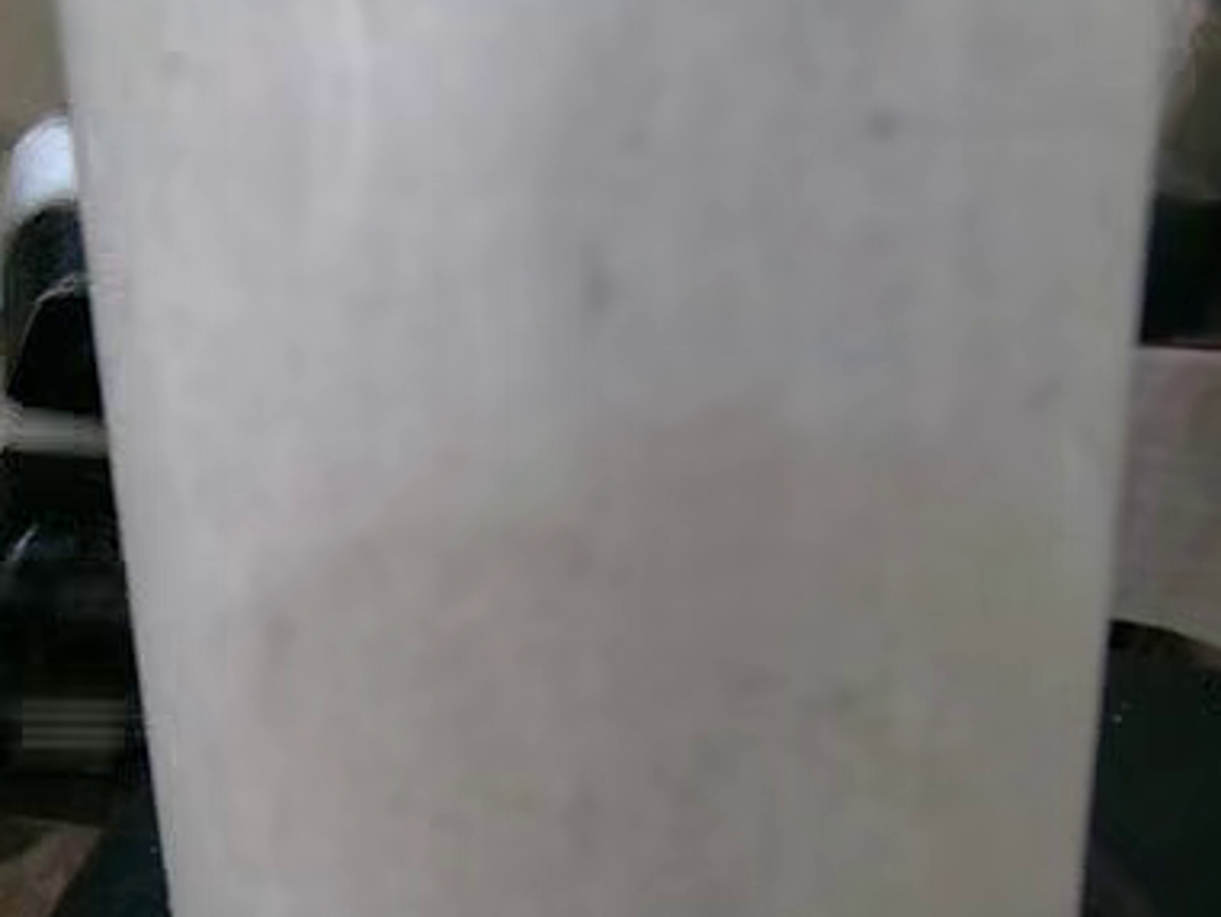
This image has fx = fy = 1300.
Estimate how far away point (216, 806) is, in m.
0.054
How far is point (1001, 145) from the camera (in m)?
0.048
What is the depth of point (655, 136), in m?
0.045
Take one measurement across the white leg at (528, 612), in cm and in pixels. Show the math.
Real span ≈ 4.2 cm
Edge pixels: (132, 612), (1107, 612)
Span in pixels = 1107 − 132 = 975 px
